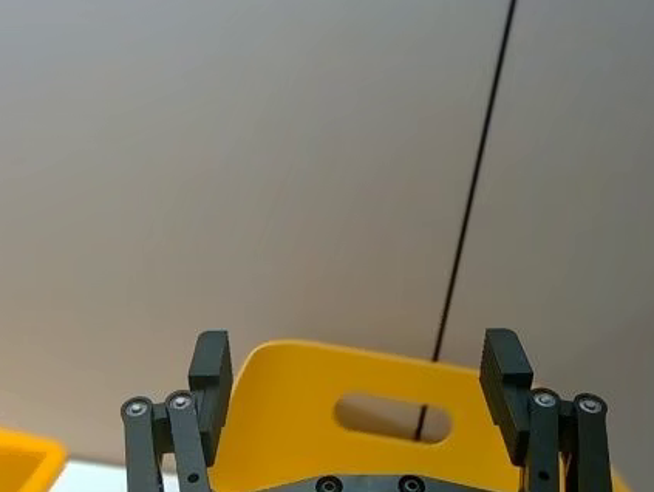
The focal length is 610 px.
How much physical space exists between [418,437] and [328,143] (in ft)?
0.718

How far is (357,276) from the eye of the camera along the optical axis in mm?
404

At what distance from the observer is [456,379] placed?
16.07 inches

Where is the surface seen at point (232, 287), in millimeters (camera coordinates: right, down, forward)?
(-63, 27, 404)

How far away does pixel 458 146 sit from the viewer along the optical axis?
0.380 m

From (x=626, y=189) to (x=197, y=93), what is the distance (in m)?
0.278

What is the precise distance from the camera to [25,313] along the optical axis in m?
0.407

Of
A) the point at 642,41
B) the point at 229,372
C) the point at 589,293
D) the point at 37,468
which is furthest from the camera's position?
the point at 589,293

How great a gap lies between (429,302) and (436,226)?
0.172ft

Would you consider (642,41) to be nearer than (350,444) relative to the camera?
Yes

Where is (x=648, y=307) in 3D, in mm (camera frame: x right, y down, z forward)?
(217, 41, 412)

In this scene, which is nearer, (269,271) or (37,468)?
(37,468)

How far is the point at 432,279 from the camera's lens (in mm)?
405

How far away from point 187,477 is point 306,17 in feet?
0.965

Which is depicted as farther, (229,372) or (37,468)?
(37,468)

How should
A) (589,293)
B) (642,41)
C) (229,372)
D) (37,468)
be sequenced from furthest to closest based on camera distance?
(589,293), (642,41), (37,468), (229,372)

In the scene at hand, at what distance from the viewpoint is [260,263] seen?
1.312 ft

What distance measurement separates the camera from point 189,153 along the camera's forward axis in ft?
1.244

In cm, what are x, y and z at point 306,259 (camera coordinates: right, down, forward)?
(-1.3, 0.8, 40.0)

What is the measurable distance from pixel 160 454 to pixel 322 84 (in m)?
0.274

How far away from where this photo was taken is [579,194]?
0.390 metres

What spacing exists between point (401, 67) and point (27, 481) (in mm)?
319

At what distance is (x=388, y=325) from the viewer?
0.413 m
